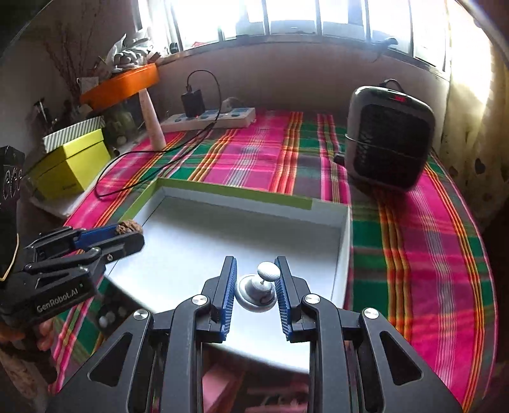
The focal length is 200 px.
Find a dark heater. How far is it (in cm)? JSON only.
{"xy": [390, 135], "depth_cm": 17.3}
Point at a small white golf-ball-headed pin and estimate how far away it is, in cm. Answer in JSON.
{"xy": [269, 272], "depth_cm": 9.6}
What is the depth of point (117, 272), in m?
0.184
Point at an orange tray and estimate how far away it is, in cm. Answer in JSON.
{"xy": [121, 84], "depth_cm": 34.8}
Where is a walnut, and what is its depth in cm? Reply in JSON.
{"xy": [129, 228], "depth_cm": 15.5}
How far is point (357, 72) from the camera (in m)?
0.361
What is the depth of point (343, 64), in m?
0.361
